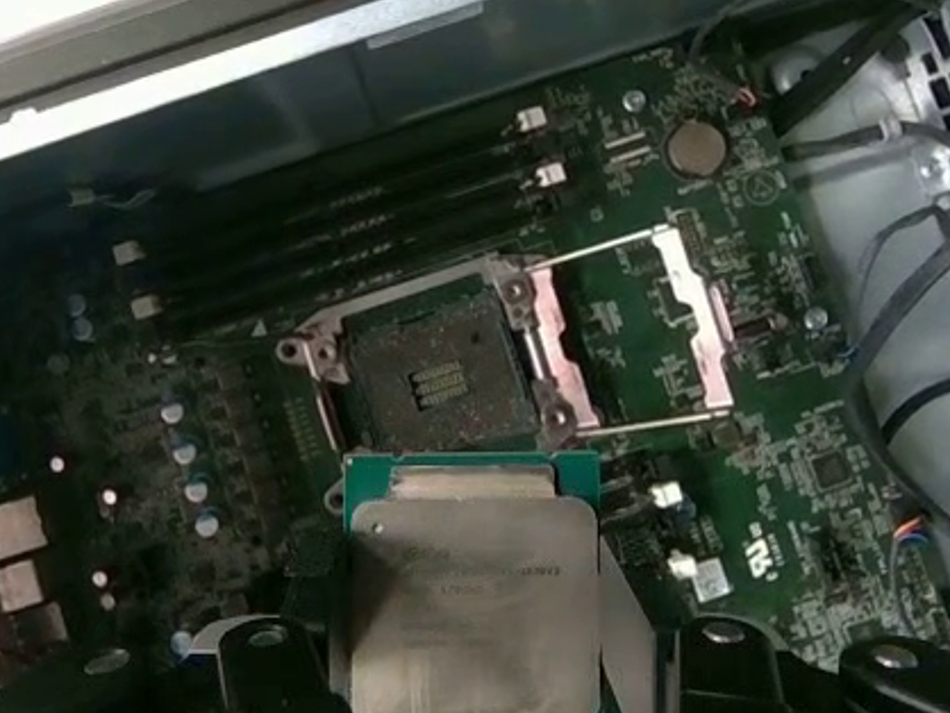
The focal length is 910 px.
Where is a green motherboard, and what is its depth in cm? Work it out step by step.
Position in the image: (139, 400)
Edge pixels: (51, 543), (844, 332)
Apparent size = sqrt((844 - 51)^2 + (543 - 332)^2) = 821 px
Actual size ≈ 28.6 cm
Depth = focal length * actual size / apparent size = 910 * 28.6 / 821 = 31.7 cm
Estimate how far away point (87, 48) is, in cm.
18.0
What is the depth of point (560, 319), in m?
0.311
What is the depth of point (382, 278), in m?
0.323
